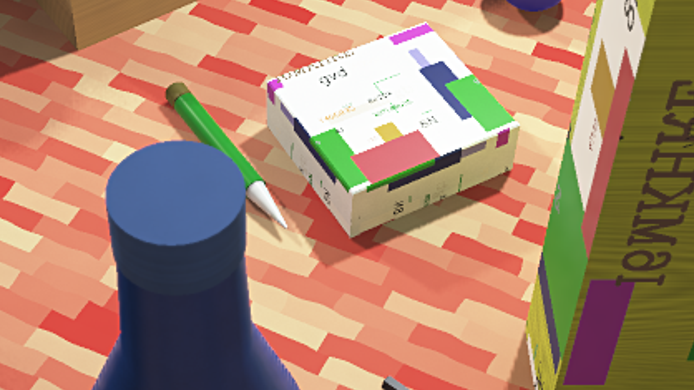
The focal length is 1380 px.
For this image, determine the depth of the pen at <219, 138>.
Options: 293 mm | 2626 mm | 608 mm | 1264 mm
608 mm
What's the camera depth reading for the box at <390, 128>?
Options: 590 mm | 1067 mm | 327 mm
590 mm
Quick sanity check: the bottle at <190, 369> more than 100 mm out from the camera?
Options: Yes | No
Yes
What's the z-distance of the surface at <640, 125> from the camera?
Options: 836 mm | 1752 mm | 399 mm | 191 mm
399 mm
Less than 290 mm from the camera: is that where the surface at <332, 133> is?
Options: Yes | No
No
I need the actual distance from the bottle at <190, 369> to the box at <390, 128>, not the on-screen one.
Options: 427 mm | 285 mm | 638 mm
285 mm
